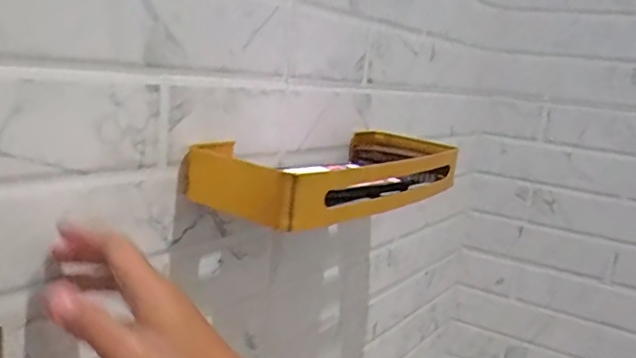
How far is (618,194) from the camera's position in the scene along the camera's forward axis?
971 millimetres

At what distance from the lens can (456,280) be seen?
3.619ft

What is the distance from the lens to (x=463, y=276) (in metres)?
1.10

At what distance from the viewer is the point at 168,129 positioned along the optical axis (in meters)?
0.45

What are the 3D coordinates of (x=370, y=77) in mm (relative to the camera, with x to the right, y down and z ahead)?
(64, -123, 683)

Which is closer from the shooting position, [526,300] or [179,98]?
[179,98]

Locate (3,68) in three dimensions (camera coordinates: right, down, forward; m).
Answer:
(-0.188, -0.066, 0.338)

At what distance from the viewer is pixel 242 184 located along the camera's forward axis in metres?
0.42

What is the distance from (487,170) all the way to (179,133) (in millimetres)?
732

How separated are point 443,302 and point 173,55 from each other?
0.84 m

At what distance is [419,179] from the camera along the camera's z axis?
0.62 metres

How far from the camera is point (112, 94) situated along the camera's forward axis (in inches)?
15.86

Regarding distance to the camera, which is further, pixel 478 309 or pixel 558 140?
pixel 478 309

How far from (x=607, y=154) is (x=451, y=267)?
34.8 cm

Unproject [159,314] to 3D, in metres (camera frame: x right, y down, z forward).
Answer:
(-0.091, 0.077, 0.322)

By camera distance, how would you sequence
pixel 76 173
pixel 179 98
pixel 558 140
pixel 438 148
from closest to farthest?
1. pixel 76 173
2. pixel 179 98
3. pixel 438 148
4. pixel 558 140

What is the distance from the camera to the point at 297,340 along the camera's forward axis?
0.67 meters

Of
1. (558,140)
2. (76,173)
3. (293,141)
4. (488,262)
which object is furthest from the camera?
(488,262)

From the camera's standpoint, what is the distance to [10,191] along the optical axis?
359 mm

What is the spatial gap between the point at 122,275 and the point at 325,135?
336 mm

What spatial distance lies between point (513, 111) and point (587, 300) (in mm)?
368

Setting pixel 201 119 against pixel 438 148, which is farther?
pixel 438 148

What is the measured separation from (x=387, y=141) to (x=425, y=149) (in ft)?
0.16
